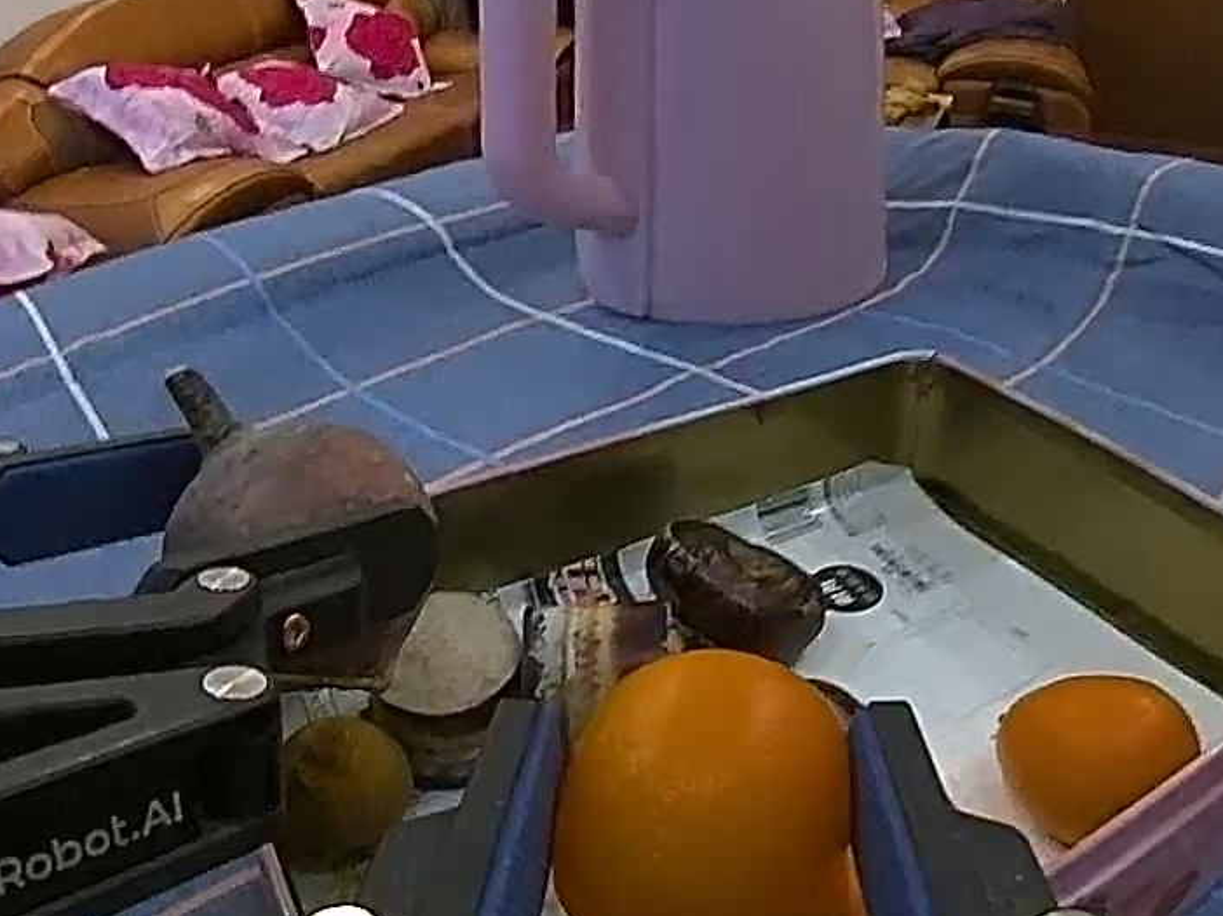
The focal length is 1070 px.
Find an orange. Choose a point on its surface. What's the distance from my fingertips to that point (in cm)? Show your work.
Where the fingertips would meet: at (702, 748), depth: about 12.9 cm
Orange: at (704, 798), depth: about 10.8 cm
Ahead = object depth - fingertip depth = 10.8 - 12.9 = -2.1 cm
Right of the fingertips: about 0.0 cm
Down from the fingertips: about -0.1 cm
Straight-line distance = sqrt(ahead^2 + right^2 + down^2) = sqrt((-2.1)^2 + 0.0^2 + (-0.1)^2) = 2.1 cm
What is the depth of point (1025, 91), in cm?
305.3
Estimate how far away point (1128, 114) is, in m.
3.972
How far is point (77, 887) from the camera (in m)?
0.083
